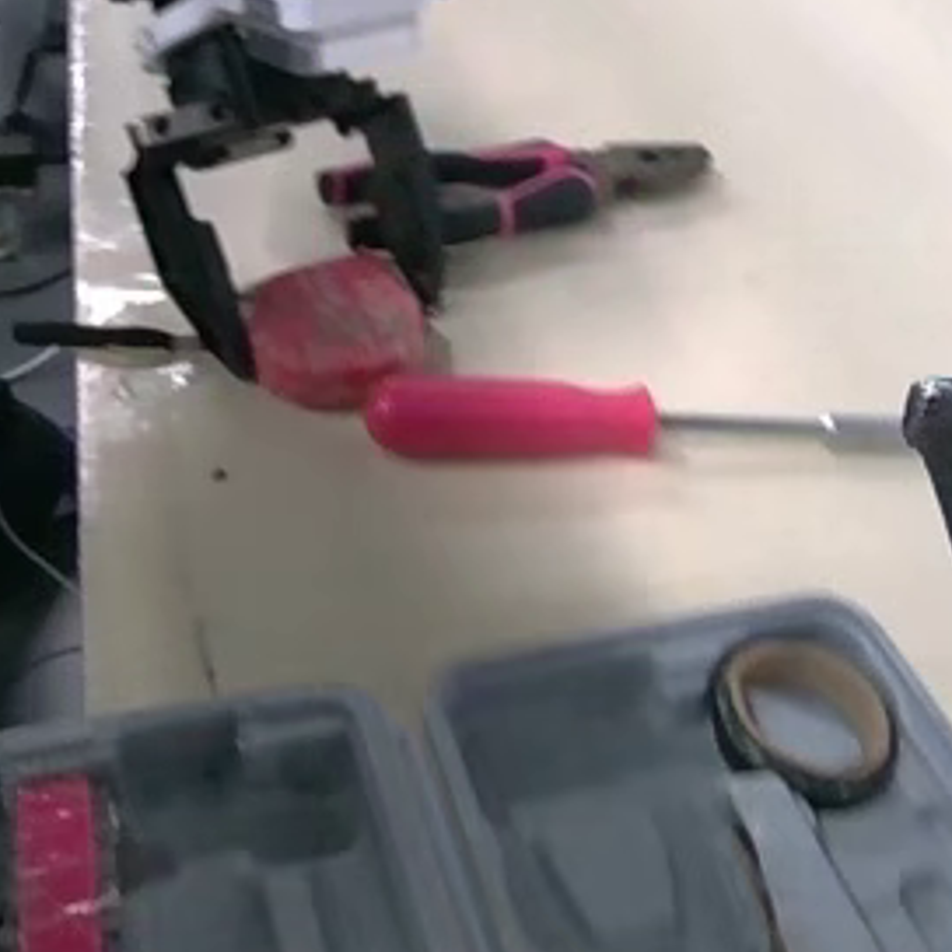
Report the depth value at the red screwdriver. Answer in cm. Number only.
40.5
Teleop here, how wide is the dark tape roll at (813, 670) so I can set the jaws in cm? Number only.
4.4
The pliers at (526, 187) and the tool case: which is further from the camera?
pliers
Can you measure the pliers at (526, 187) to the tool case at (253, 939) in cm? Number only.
30.5
